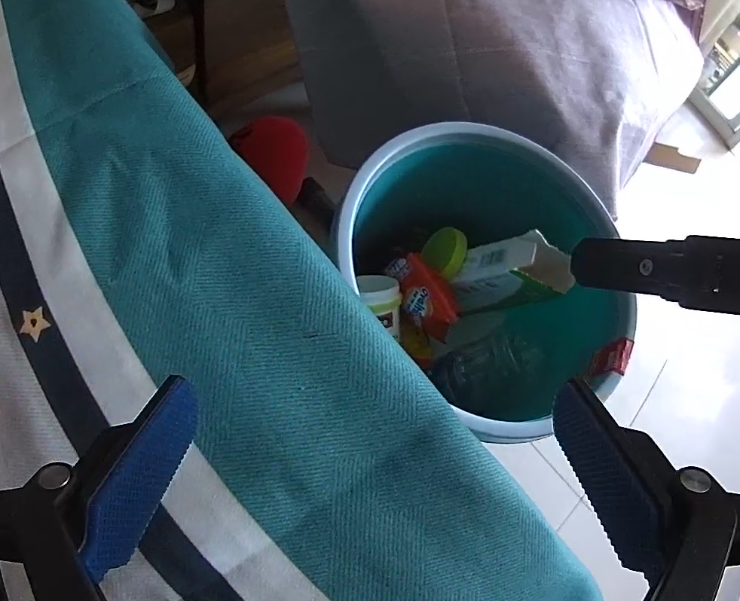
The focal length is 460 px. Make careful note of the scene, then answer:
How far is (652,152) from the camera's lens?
2.142 ft

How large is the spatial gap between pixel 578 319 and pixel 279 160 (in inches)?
18.39

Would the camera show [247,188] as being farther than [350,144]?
No

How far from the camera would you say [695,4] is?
0.440 meters

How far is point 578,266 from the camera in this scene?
0.531 ft

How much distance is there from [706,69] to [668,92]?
1387mm

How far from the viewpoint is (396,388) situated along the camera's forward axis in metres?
0.197

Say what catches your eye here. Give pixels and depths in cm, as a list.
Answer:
- bin (344, 220): 27.8 cm

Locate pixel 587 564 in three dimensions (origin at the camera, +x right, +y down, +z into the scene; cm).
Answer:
(37.6, 47.4, 65.5)

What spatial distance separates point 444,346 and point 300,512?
0.907 ft

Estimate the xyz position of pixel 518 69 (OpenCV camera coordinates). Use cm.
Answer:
(12.7, -19.3, 34.2)

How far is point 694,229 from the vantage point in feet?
3.404

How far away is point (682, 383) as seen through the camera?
2.738 feet

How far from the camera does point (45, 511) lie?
0.191ft

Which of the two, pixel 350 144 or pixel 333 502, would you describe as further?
pixel 350 144

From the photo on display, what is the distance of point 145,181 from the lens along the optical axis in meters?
0.201

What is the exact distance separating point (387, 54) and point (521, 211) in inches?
7.45

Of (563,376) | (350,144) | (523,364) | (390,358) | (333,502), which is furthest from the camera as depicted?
(350,144)
